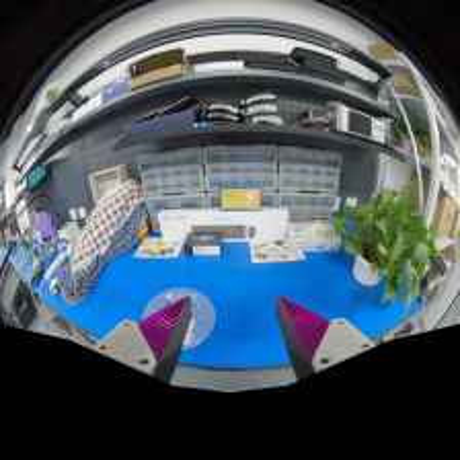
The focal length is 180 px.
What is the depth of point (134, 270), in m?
0.610
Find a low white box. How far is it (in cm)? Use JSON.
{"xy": [267, 224], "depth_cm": 70.2}
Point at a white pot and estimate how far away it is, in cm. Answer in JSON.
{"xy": [362, 274], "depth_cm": 46.7}
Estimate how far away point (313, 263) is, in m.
0.604
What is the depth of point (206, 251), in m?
0.668
